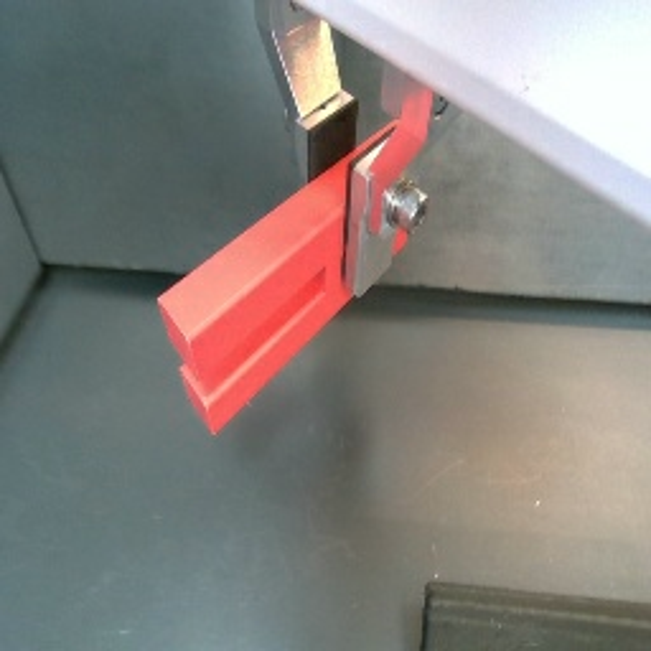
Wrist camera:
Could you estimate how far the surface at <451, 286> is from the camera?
21.1 centimetres

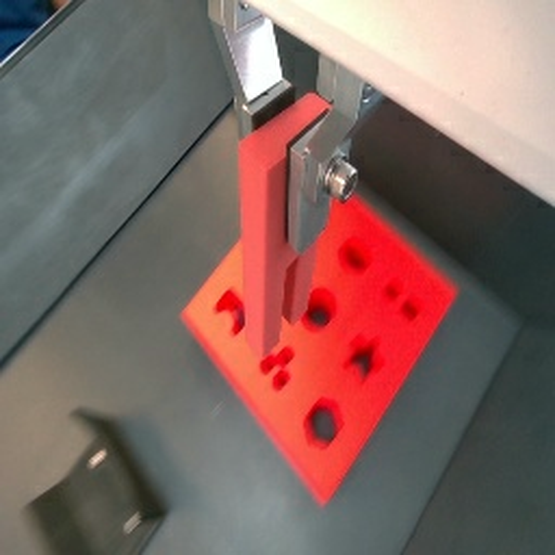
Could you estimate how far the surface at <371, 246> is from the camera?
41.2 centimetres

